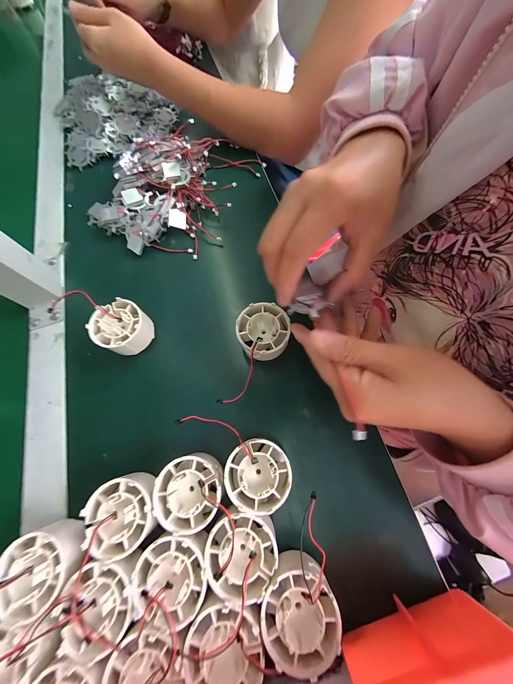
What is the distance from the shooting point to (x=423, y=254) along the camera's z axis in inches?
7.54

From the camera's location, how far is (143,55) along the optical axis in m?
0.30

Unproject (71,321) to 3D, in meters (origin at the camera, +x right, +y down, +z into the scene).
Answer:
(-0.220, -0.025, 0.278)

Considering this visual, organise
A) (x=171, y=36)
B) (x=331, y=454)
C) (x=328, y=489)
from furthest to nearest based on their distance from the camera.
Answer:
(x=171, y=36), (x=331, y=454), (x=328, y=489)

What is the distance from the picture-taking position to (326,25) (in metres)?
0.27

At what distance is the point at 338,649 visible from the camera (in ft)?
0.48

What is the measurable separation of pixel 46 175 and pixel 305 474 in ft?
1.90

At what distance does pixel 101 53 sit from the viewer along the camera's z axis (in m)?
0.31

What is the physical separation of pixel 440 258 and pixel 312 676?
29.4 centimetres

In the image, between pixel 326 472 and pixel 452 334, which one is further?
pixel 326 472

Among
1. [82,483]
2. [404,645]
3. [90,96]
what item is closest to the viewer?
[404,645]

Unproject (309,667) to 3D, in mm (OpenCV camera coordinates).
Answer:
(33, 202, 145)

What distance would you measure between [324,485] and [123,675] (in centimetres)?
19.7

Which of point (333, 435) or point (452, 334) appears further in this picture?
point (333, 435)

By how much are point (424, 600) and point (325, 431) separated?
0.496ft

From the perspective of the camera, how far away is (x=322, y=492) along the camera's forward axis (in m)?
0.24

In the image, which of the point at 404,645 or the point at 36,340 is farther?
the point at 36,340

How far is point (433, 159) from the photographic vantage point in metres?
0.17

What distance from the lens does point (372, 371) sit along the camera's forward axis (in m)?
0.14

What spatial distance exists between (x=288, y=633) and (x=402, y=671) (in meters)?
0.07

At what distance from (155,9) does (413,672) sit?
0.81 m

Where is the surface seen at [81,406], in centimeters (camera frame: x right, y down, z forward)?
(-18.2, 6.7, 24.2)

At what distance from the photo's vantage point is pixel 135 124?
0.36m
